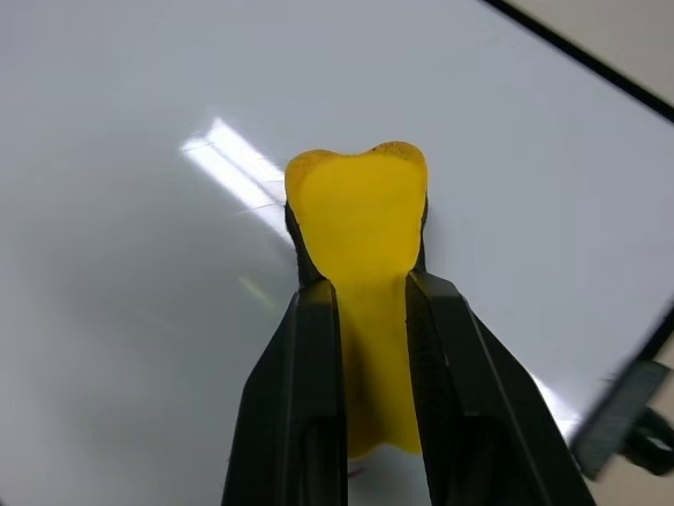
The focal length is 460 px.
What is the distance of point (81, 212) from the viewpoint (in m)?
0.133

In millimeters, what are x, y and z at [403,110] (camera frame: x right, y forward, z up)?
(20, 137, 43)

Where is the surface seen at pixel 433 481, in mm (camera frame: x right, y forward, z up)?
(16, 75, -38)

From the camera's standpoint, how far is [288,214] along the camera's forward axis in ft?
0.372

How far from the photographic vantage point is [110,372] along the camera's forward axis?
0.407ft

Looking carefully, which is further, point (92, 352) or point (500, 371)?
point (92, 352)

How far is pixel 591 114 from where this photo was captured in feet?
0.448

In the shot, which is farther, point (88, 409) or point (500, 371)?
point (88, 409)

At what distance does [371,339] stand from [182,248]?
6.5 centimetres

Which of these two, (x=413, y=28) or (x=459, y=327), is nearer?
(x=459, y=327)

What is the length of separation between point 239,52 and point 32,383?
11.4cm

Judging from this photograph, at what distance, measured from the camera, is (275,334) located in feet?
0.254

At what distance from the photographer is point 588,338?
123 mm

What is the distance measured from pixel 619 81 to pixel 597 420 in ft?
0.332

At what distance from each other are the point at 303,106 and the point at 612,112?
9.3 centimetres

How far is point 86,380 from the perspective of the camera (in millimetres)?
124

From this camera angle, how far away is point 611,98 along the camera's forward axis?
138 mm

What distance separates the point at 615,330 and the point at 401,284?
0.215ft

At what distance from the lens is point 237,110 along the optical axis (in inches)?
5.38

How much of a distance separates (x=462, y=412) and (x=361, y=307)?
4.1 cm

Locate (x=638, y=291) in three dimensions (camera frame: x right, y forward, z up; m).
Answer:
(0.082, 0.125, -0.010)
